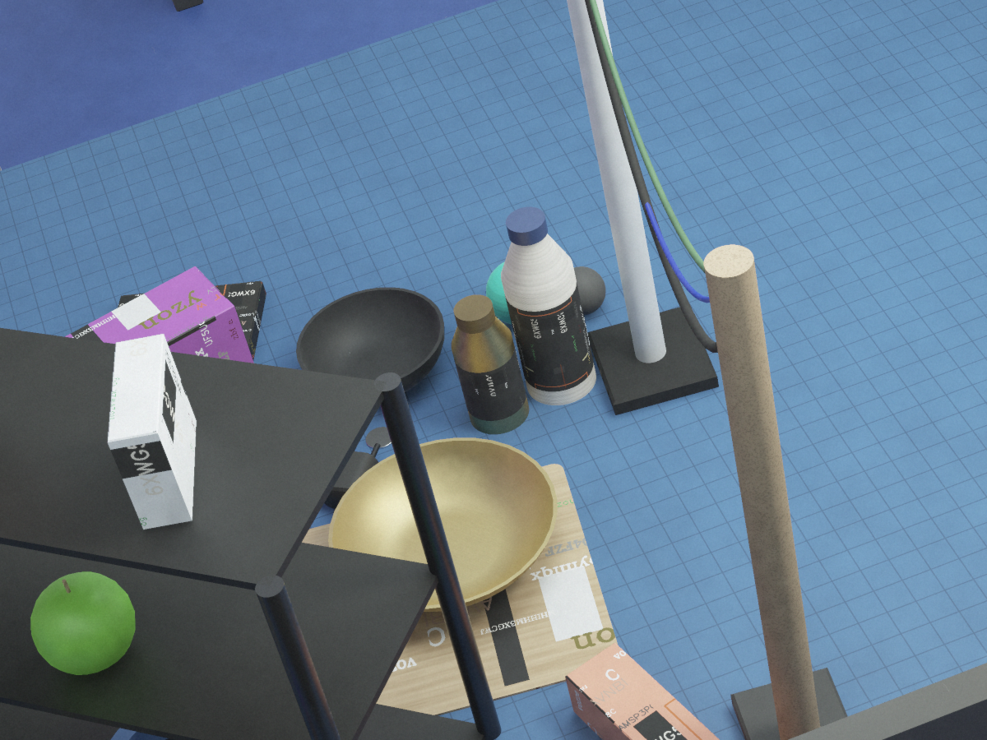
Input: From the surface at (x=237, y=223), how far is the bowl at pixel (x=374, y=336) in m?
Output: They're about 0.23 metres apart.
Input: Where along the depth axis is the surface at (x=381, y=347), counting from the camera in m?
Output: Somewhere near 1.91 metres.
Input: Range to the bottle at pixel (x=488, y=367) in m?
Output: That's 1.77 metres.
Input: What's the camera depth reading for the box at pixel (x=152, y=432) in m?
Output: 1.28 metres, roughly.
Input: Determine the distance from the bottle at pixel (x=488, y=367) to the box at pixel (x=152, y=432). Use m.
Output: Looks like 0.53 metres.
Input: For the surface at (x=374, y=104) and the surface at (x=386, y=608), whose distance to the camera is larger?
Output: Looks like the surface at (x=374, y=104).
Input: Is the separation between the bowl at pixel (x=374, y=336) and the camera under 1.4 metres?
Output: No
